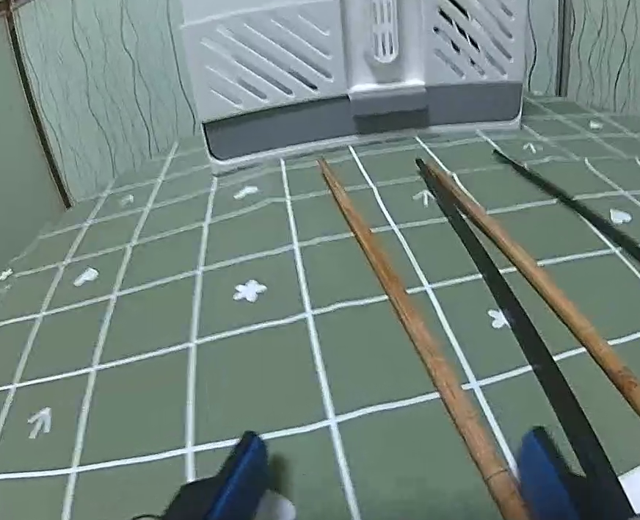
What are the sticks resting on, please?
They are resting on a green covering with a white grid pattern.
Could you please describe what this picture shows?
Brown and black sticks lie on a green surface with white grid lines and small white motifs, with a white and grey slotted plastic object behind them and the dark blue tips of a gripper at the bottom edge.
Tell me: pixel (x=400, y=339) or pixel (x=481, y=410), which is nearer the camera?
Pixel (x=481, y=410), by the look of it.
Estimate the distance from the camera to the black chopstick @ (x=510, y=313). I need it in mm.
161 mm, roughly.
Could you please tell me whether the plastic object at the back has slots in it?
Yes, it has slots.
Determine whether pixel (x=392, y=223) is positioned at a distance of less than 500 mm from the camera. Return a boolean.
true
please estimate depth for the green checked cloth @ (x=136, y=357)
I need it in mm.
I'd say 177 mm.
